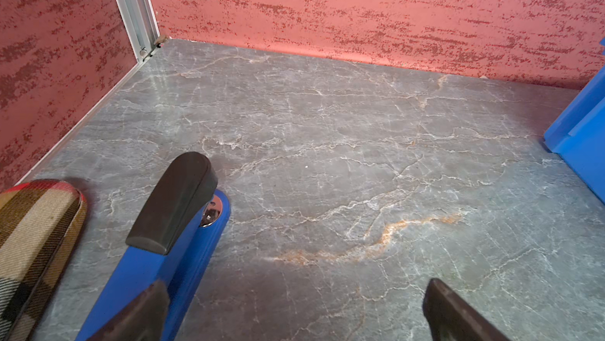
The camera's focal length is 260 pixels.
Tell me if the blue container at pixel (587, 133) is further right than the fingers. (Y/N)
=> Y.
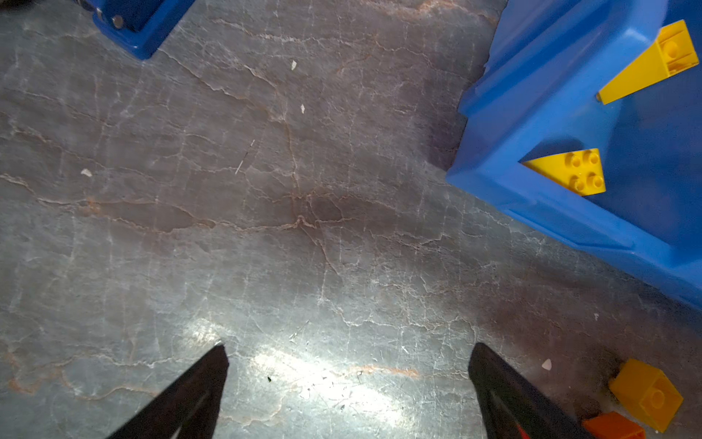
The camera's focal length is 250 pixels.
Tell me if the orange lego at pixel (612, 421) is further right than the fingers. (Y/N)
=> Y.
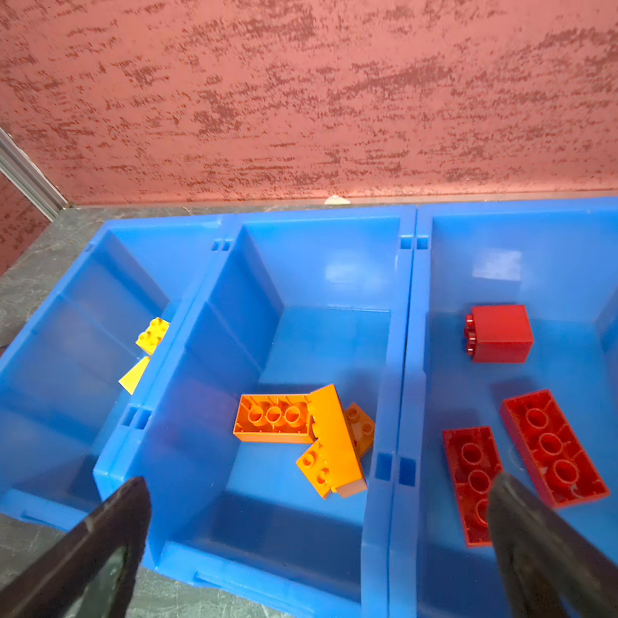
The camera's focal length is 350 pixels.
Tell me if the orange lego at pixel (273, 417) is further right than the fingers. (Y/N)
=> N.
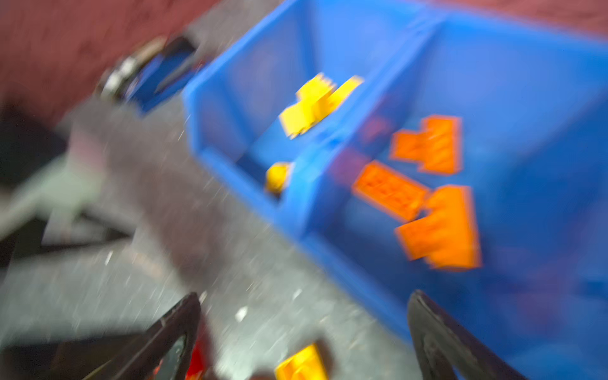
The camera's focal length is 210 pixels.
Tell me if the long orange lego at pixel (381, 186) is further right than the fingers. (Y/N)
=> Y.
